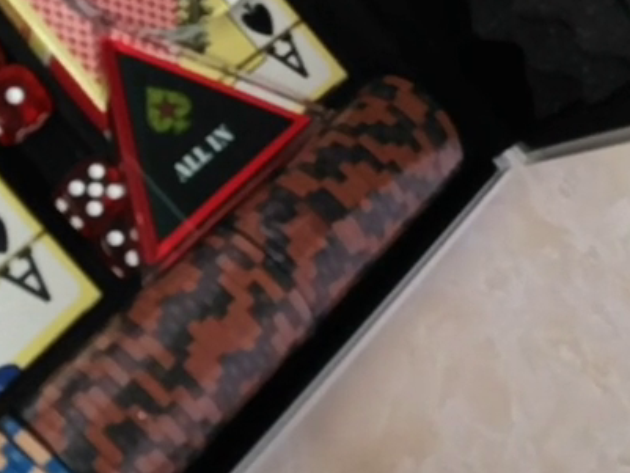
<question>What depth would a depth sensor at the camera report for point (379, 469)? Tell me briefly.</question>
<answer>Roughly 24.9cm from the viewpoint.</answer>
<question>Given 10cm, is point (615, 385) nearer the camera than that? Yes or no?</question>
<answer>no</answer>
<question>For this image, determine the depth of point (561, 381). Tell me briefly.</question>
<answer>Roughly 28.5cm from the viewpoint.</answer>
